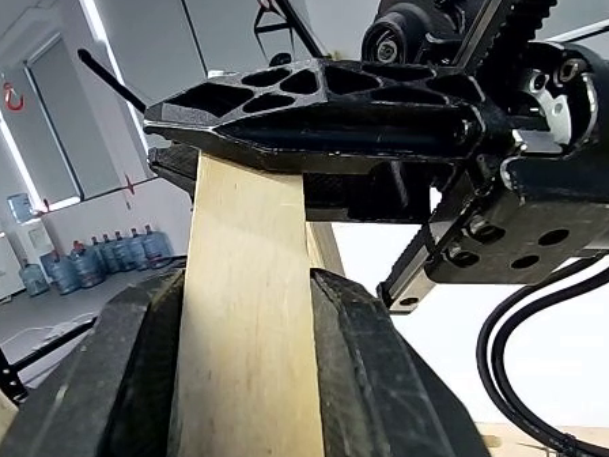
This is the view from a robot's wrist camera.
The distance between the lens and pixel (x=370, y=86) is twelve centimetres.
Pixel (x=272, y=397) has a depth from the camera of eight centimetres.
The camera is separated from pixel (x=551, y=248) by eleven centimetres.
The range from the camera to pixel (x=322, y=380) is eight centimetres.
